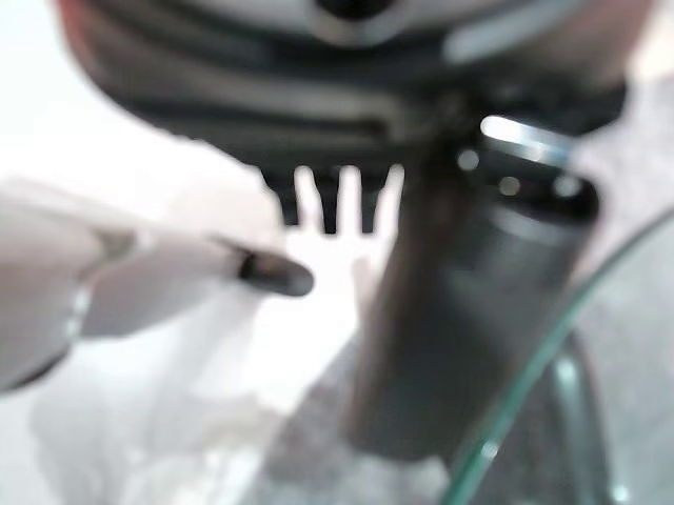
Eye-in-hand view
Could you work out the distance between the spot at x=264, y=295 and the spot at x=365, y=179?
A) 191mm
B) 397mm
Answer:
B
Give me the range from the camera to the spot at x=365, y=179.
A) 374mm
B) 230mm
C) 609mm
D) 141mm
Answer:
D
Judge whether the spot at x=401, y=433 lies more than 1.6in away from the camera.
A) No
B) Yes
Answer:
B
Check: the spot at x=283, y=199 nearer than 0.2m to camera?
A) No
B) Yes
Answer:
B
